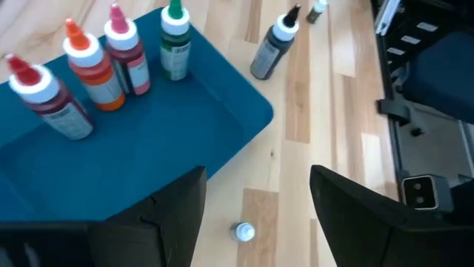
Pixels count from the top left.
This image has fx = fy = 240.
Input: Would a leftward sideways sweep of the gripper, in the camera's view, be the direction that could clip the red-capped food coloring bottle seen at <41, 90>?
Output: Yes.
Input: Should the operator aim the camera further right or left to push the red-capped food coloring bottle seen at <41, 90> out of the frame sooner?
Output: Right.
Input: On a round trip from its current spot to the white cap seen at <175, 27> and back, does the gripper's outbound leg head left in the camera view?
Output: Yes.
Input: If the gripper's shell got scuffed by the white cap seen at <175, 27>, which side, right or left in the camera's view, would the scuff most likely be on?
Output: Left.
